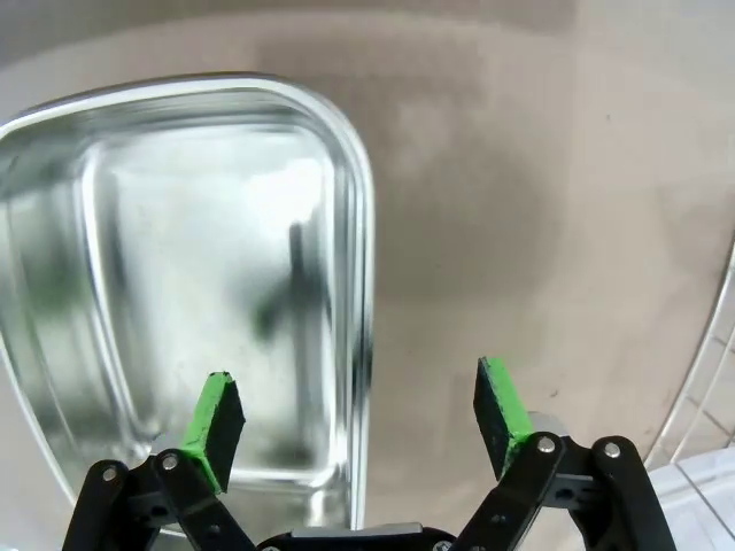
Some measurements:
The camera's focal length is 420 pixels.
Q1. Work out which of point x=504, y=262 and point x=301, y=78 is closer to the camera.
A1. point x=301, y=78

Q2. Work out how far point x=154, y=357 is from the camera's viewpoint. (in meters)
A2. 0.172 m

Q3. Is point x=164, y=102 nearer to the camera than point x=43, y=517, or the other way round?
A3. point x=164, y=102

Q4. In this image, is point x=686, y=269 over 0.076 m away from the camera? Return a boolean.
A4. true

Q5. Distance of point x=43, y=517 relative to point x=686, y=269? (in meters)
A5. 0.482 m

Q6. Distance of point x=301, y=78 relative to point x=154, y=357? (in meters)
A6. 0.134 m

Q7. i need the depth for point x=284, y=455
(in meters)
A7. 0.190 m

